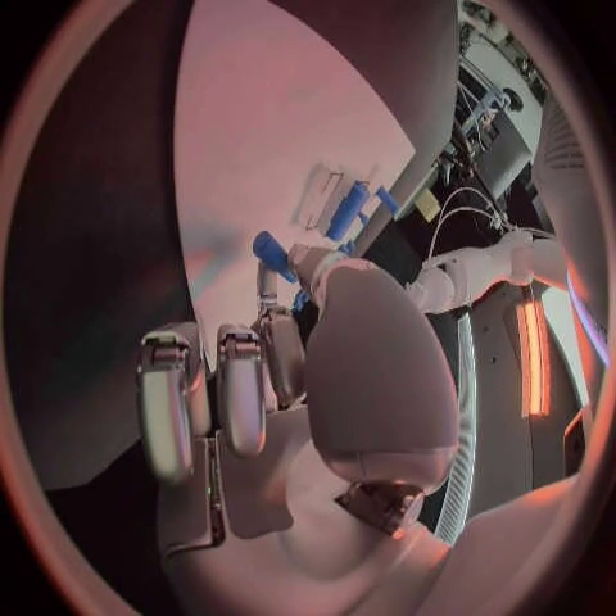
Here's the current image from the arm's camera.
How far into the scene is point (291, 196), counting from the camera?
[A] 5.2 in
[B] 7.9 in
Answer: [A]
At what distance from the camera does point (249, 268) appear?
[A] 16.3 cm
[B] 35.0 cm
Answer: [A]
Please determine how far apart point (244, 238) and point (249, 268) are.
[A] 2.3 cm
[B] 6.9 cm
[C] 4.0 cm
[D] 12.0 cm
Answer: [C]
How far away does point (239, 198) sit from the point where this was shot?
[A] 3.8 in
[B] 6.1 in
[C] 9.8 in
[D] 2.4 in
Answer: [A]
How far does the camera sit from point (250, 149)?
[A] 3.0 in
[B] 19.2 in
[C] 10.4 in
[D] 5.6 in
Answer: [A]
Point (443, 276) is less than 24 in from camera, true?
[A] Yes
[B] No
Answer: [A]
